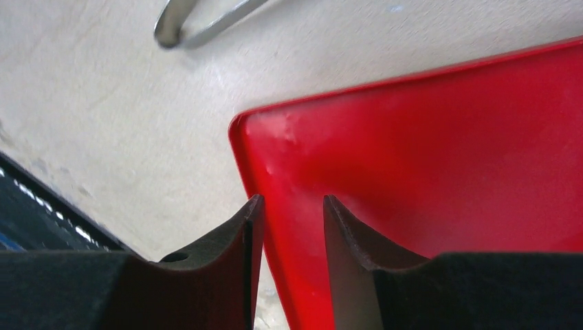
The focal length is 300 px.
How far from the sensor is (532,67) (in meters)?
0.132

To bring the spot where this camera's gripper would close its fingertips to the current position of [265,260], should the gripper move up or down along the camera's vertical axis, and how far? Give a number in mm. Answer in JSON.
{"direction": "down", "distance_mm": 48}

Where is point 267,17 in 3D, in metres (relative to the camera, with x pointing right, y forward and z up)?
(-0.015, 0.149, 0.076)

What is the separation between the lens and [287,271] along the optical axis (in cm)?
20.2

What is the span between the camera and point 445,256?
0.034m

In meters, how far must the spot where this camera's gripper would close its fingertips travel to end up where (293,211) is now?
0.035

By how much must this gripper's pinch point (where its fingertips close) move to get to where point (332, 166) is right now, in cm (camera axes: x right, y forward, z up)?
(2.1, 1.7, 1.7)

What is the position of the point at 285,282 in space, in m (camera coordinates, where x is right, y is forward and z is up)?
(-0.008, 0.206, -0.078)

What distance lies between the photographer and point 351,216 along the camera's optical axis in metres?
0.111

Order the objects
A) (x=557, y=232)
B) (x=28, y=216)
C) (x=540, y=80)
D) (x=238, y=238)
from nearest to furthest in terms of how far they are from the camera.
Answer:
1. (x=238, y=238)
2. (x=540, y=80)
3. (x=557, y=232)
4. (x=28, y=216)

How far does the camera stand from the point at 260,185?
182 mm

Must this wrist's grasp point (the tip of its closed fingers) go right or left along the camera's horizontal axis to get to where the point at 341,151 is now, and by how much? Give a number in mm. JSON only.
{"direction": "right", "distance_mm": 26}

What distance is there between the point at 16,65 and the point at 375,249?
0.786 ft

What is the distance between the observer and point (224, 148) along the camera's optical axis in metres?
0.181

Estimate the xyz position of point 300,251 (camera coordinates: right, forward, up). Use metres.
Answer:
(0.002, 0.194, -0.053)

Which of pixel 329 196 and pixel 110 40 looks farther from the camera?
pixel 110 40

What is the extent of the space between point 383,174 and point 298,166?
0.048 m

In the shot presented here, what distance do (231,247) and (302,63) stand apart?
0.107 metres

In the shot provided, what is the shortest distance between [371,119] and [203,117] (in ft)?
0.316

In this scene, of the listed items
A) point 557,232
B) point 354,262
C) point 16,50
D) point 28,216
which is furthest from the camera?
point 28,216

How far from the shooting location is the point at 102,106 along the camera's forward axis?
0.608ft

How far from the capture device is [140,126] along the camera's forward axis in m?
0.185

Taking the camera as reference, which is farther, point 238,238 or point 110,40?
point 110,40

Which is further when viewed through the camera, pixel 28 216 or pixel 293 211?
pixel 28 216

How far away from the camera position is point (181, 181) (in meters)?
0.196

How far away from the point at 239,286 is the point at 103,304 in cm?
5.2
